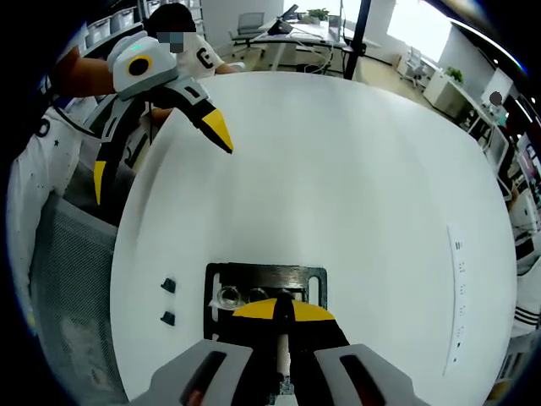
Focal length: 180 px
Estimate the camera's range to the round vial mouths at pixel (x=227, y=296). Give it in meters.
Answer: 0.140 meters
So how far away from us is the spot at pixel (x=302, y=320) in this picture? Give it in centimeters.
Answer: 8.0 centimeters
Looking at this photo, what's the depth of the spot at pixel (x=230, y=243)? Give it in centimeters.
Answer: 20.9 centimeters
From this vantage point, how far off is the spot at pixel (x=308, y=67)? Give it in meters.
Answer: 1.435 meters
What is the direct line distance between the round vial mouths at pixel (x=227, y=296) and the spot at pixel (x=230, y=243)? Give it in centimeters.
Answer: 8.0 centimeters
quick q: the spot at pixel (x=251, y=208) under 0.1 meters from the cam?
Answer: no
